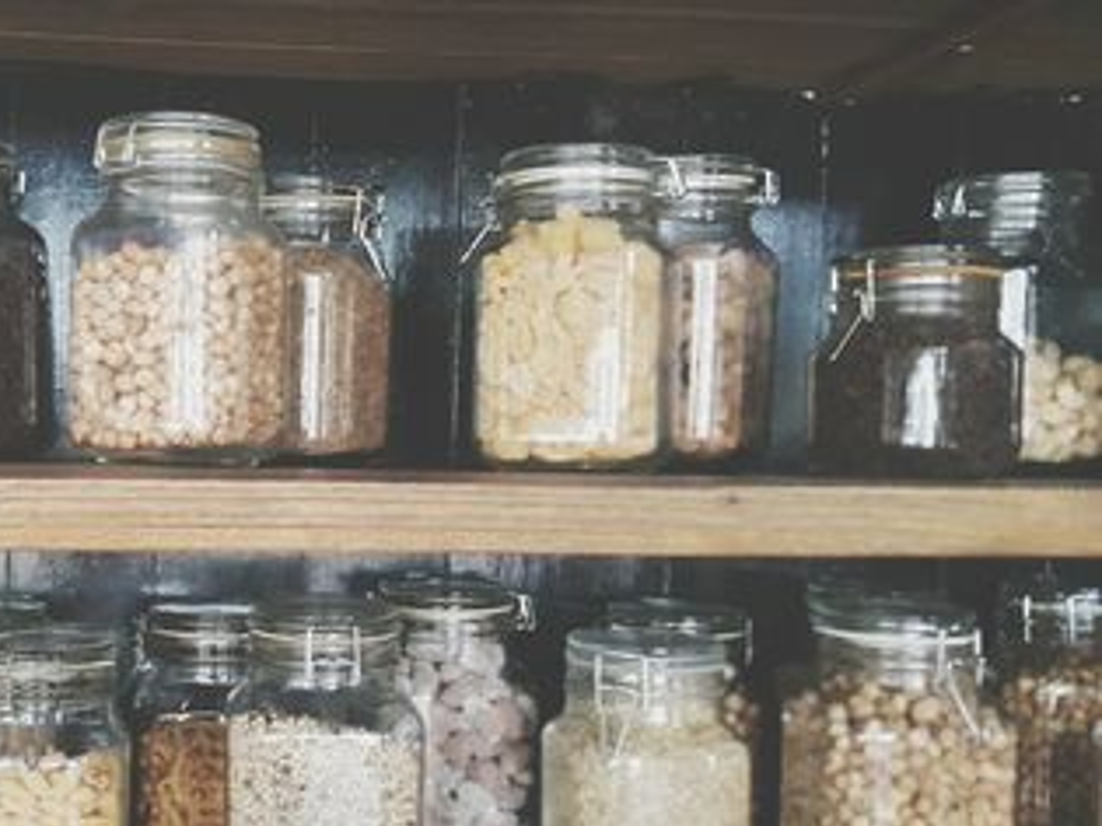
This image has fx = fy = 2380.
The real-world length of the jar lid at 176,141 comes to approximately 9 cm.
